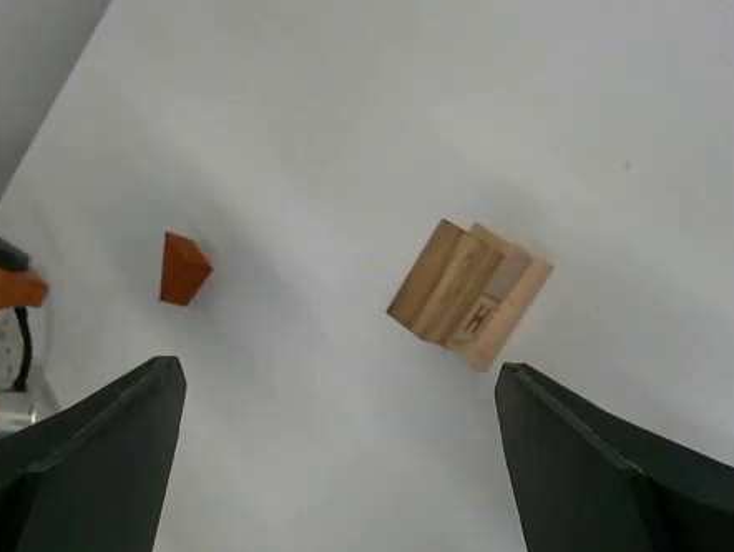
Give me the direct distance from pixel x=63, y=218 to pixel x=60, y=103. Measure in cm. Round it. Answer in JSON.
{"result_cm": 14}
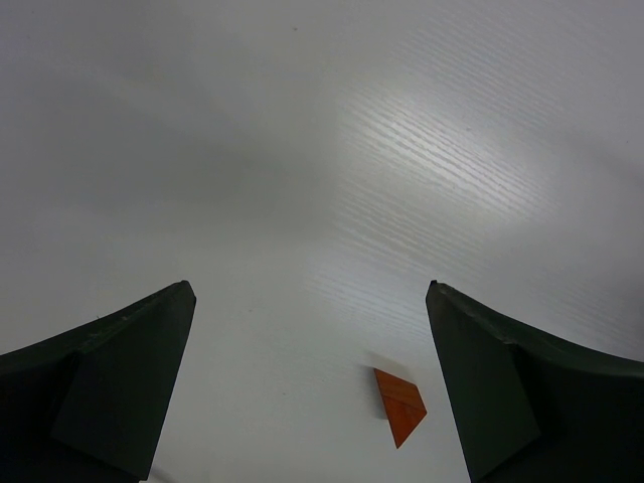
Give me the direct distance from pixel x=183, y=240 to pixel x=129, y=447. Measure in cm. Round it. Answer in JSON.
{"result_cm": 17}
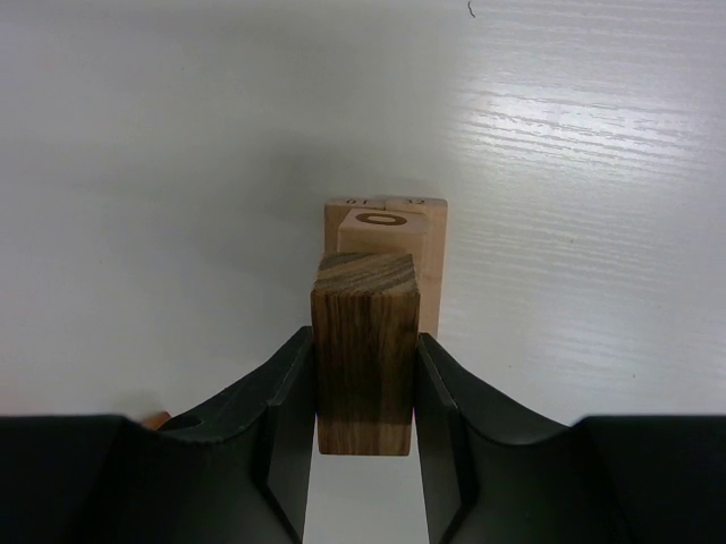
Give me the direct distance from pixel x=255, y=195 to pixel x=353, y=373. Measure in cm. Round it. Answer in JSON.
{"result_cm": 10}
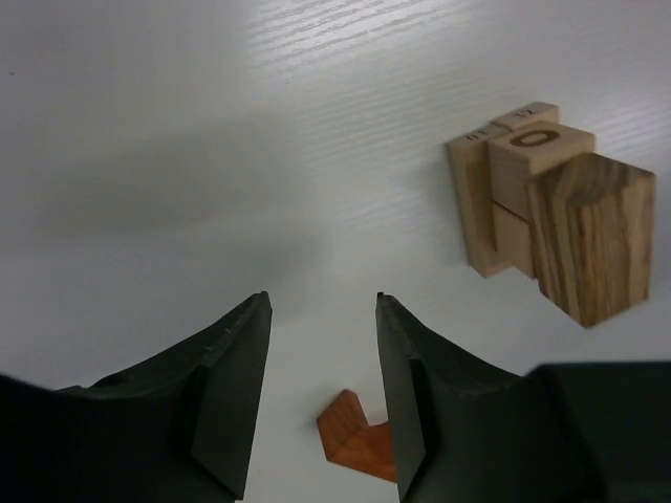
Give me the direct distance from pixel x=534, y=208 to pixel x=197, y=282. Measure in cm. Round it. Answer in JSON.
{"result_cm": 15}
